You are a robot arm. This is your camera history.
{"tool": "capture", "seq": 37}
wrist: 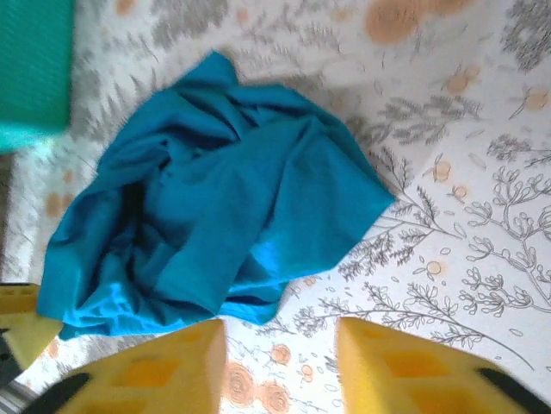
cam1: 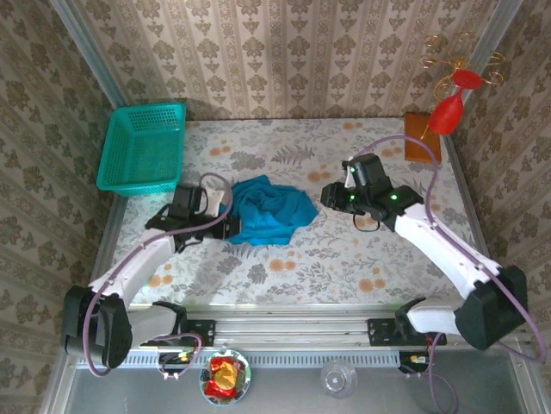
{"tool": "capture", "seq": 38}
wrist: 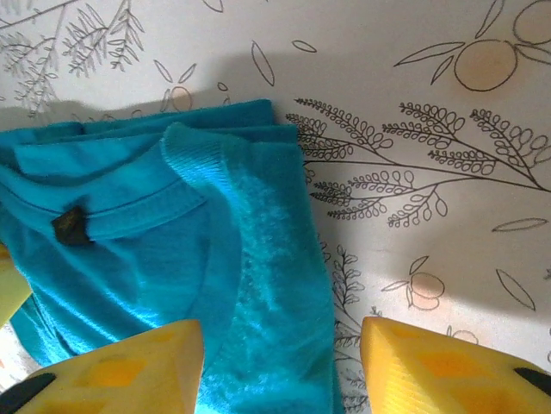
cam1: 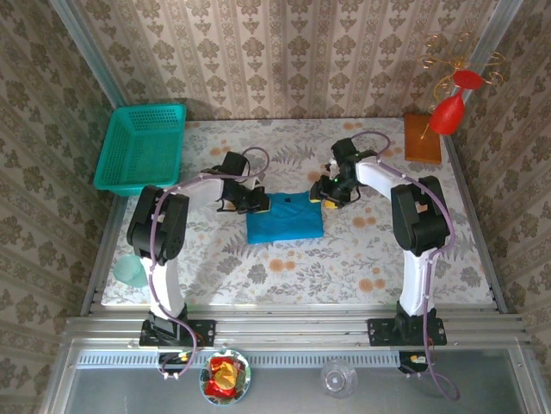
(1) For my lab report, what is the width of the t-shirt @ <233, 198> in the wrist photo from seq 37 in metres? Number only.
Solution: 0.275
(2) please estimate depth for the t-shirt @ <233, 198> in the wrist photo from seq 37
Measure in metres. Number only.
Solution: 0.232
